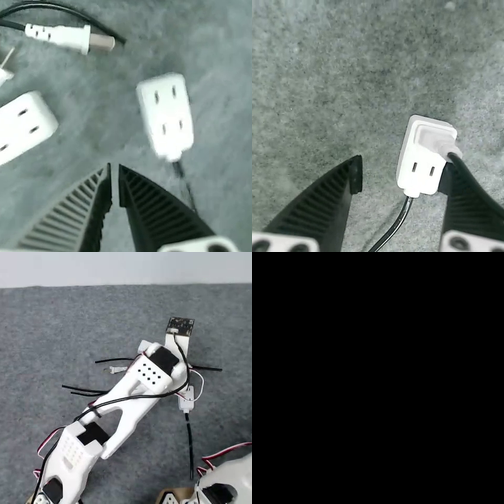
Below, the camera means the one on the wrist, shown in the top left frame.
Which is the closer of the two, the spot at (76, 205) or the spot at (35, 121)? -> the spot at (76, 205)
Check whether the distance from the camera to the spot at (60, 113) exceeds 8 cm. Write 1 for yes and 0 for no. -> 1
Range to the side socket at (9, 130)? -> approx. 16.6 cm
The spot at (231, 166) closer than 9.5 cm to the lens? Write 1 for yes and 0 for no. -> 0
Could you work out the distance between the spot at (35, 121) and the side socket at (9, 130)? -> approx. 1.6 cm
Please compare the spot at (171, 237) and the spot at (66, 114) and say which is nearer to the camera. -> the spot at (171, 237)
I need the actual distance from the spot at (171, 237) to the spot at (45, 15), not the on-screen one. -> approx. 13.8 cm
